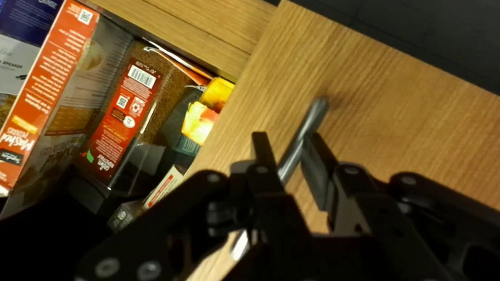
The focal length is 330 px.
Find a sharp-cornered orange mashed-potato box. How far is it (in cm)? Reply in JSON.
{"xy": [79, 61], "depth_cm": 34.7}
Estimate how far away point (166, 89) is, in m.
0.384
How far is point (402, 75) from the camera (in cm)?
18.7
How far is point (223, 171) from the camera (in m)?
0.200
